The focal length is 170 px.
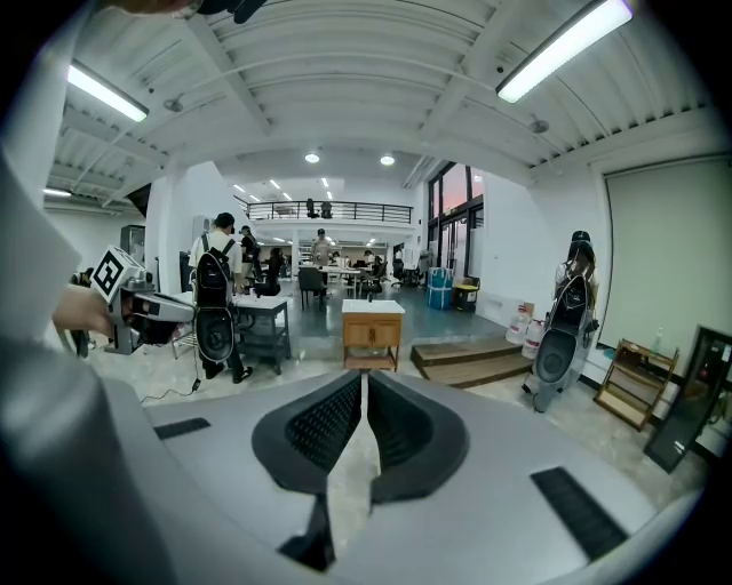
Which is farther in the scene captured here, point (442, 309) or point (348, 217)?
point (348, 217)

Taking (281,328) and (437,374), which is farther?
(281,328)

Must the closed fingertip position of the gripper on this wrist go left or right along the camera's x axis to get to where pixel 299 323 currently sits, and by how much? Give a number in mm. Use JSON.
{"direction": "left", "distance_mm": 1004}

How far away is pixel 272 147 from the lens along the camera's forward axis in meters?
1.58

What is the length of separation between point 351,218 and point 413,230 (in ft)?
9.18

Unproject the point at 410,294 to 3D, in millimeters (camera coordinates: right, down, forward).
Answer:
(1254, 188, 5186)

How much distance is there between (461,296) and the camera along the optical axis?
11.273ft

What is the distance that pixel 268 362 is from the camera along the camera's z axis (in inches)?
71.64

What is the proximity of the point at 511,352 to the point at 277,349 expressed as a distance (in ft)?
9.63

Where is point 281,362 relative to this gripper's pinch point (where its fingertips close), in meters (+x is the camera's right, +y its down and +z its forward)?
(-1.029, 0.841, 1.750)

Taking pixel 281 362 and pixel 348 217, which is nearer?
pixel 281 362

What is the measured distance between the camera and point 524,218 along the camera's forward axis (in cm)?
220.2

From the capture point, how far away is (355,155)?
5900 mm

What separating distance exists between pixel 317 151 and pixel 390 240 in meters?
4.96

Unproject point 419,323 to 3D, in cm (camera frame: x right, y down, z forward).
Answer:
(79.3, 56.5, 264.3)

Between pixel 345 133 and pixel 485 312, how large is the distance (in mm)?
3630

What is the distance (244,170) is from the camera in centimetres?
565.1

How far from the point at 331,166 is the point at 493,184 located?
19.760 feet

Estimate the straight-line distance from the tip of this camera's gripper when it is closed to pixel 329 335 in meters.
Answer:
2.11

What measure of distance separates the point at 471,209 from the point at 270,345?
5251mm

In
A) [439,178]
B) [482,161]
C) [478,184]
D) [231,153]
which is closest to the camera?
[231,153]

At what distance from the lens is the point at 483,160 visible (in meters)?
1.77

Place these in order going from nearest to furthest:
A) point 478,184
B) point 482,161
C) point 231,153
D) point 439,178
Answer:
point 231,153 < point 482,161 < point 478,184 < point 439,178

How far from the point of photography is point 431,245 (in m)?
6.45

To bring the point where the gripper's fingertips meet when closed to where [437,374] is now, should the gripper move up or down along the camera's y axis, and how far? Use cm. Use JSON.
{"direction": "down", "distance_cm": 85.1}

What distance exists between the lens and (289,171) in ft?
20.02

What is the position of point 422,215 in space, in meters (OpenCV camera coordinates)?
(2.202, -2.978, 6.639)
